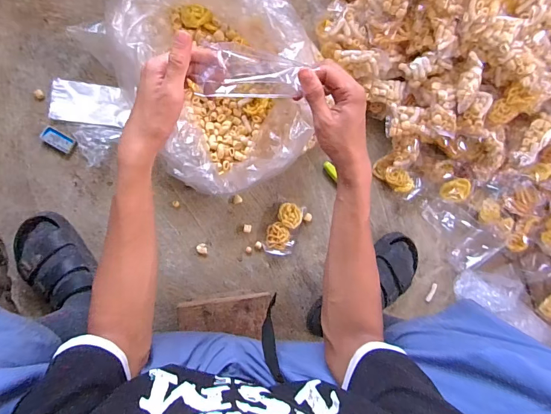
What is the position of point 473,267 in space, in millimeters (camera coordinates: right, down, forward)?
(435, 132, 788)

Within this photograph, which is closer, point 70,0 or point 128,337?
point 128,337

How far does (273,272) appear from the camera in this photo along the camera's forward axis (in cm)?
73.3

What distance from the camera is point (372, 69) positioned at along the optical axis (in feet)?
2.211

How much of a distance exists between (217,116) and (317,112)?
0.336 m

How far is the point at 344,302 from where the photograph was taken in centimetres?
45.4

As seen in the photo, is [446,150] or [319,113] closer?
[319,113]

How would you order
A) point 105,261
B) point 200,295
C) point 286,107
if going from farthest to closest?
point 200,295 → point 286,107 → point 105,261

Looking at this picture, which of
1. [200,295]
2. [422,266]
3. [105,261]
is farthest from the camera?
[422,266]

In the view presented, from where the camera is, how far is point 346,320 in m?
0.453

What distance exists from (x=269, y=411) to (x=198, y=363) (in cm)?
16.5

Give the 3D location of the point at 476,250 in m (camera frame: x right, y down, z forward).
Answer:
(0.442, 0.096, 0.789)

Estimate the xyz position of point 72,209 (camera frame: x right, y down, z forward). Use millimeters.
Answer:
(-377, 5, 667)

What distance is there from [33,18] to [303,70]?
565mm

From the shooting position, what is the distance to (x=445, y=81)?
0.693 meters

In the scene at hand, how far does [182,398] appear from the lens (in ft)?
1.188

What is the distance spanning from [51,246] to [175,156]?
25.6cm

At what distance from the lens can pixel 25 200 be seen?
65.3cm

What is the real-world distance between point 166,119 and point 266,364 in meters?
0.352

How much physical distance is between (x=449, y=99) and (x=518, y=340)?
1.422 ft

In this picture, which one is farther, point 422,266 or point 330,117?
point 422,266

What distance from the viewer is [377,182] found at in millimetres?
763

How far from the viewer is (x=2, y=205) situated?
0.647m
